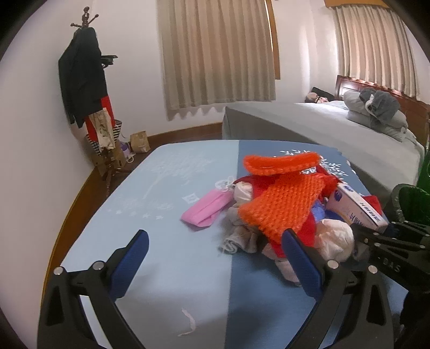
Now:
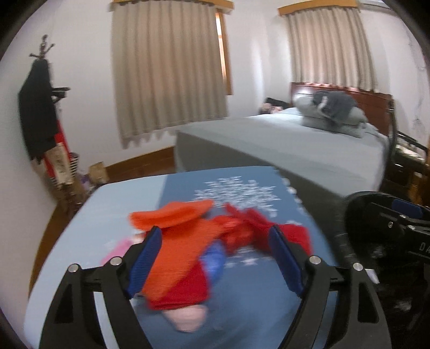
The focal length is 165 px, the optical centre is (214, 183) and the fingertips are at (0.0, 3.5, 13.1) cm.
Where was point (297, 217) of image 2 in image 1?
[364, 192]
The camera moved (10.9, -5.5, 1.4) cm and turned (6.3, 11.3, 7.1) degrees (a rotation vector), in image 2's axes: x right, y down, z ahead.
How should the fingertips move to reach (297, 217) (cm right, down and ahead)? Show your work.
In image 1: (364, 192)
Lens distortion: too large to triangulate
Estimated depth ≈ 29.4 cm
Right of the camera ≈ 16.5 cm
Down from the camera ≈ 6.8 cm
From the fingertips = (right, down, depth) − fingertips = (16.5, 6.8, 29.4) − (0.0, 3.5, 13.1) = (16.5, 3.3, 16.3) cm
Would the fingertips close on that exact spot? no
